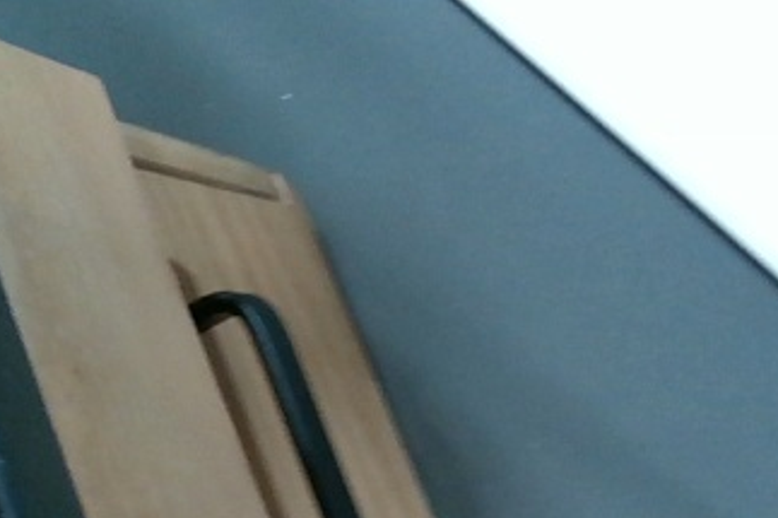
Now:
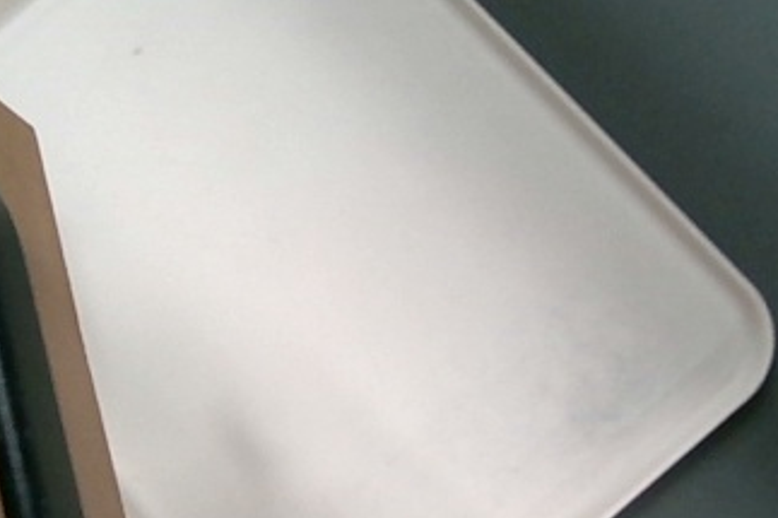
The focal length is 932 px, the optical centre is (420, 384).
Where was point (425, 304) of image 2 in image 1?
out of view
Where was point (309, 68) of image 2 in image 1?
out of view
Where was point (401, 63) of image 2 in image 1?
out of view
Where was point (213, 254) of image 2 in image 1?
out of view
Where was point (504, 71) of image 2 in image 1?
out of view
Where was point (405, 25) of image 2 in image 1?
out of view
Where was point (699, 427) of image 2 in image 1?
out of view
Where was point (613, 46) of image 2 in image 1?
out of view
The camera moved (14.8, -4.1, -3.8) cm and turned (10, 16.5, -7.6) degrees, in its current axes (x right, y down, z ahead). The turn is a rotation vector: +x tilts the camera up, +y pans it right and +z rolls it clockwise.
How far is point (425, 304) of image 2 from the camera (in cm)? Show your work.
In image 1: out of view, so can't triangulate
Depth ≈ 41.6 cm
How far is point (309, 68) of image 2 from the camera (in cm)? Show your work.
In image 1: out of view, so can't triangulate
Depth ≈ 43.7 cm
